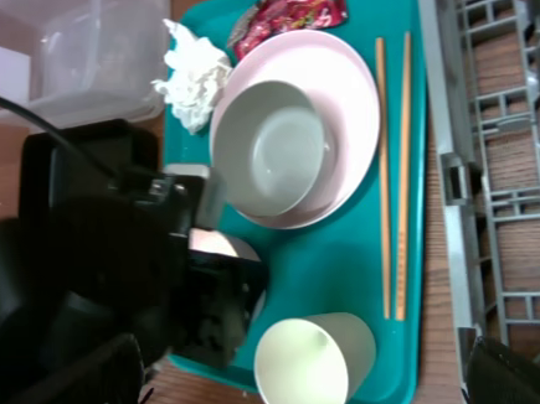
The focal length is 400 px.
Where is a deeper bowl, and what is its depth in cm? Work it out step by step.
Location: (272, 148)
Edge pixels: (241, 93), (297, 203)
Size in pixels = √((297 - 241)² + (203 - 93)²) = 123 px
Real size ≈ 11.3 cm
Distance from the camera = focal length · real size / size in pixels = 400 · 11.3 / 123 = 36.7 cm
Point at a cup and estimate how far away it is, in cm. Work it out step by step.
Location: (315, 348)
Edge pixels: (266, 330), (353, 393)
Size in pixels = √((353 - 266)² + (393 - 330)²) = 107 px
Real size ≈ 7.5 cm
Distance from the camera = focal length · real size / size in pixels = 400 · 7.5 / 107 = 28.0 cm
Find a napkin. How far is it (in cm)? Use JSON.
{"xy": [198, 61], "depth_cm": 43.4}
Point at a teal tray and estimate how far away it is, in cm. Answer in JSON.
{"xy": [322, 257], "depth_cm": 37.1}
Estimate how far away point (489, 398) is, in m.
0.08
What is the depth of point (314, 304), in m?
0.37
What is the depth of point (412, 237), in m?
0.33
